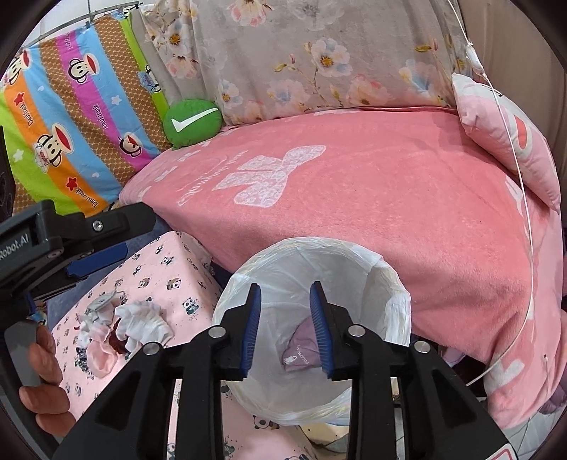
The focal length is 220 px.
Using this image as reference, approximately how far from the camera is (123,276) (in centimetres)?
44.7

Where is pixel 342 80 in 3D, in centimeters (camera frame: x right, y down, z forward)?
(22.0, -60.2, 65.6)

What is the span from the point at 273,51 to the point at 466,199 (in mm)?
869

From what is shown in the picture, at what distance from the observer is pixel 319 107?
0.82 m

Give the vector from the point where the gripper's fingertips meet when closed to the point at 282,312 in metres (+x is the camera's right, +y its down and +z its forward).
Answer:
(-0.005, 0.104, 0.270)

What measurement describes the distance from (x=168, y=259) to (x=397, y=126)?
27.29 inches

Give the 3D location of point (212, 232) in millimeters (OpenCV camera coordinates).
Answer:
(-169, -13, 494)

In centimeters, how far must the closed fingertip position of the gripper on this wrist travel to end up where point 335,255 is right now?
19.6

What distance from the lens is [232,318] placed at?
9.3cm

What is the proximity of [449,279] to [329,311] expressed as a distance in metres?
0.23

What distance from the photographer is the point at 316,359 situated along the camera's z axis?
37.4cm

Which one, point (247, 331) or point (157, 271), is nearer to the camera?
point (247, 331)

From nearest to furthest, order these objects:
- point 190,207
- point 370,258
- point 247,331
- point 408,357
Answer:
point 408,357
point 247,331
point 370,258
point 190,207

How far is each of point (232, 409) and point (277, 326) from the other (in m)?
0.22

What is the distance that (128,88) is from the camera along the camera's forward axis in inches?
28.78

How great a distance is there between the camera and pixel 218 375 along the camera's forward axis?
6.6cm

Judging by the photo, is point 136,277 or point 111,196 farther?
point 111,196

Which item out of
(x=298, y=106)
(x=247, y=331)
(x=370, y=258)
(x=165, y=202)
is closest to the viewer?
(x=247, y=331)

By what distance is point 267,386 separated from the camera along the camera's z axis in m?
0.24

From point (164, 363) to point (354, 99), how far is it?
933mm

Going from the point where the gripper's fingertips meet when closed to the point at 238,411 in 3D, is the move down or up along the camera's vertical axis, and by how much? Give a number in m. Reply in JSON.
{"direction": "down", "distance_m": 0.164}

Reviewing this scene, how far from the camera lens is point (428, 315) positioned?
0.882ft

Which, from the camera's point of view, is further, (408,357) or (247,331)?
(247,331)

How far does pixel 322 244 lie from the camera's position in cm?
31.0

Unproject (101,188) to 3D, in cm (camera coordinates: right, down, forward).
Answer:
(-91.6, -24.8, 79.4)

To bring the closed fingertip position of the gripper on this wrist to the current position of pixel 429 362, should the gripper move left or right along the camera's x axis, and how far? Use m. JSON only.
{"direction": "right", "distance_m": 0.052}

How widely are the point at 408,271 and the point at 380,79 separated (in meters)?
0.72
